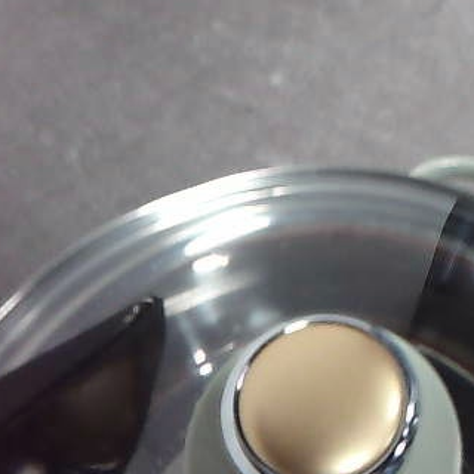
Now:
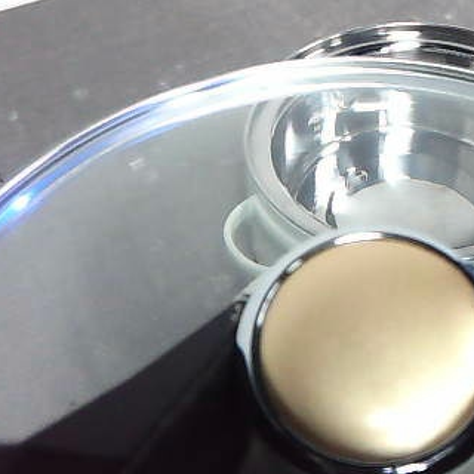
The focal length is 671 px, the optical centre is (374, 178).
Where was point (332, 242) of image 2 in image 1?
moved
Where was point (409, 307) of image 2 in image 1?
moved
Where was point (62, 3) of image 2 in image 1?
out of view
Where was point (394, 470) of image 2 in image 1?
moved
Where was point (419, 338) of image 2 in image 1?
moved
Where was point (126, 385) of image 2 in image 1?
on the gripper
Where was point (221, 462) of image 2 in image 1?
on the gripper
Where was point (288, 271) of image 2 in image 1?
moved
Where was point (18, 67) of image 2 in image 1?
out of view
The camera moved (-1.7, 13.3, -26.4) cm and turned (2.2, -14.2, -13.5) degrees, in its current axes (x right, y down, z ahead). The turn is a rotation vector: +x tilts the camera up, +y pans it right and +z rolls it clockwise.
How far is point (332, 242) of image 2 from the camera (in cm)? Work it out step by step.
Same point in image 1: it moved, so can't triangulate
Estimated depth ≈ 11.0 cm
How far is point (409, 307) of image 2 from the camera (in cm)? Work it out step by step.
Same point in image 1: it moved, so can't triangulate
Estimated depth ≈ 10.1 cm
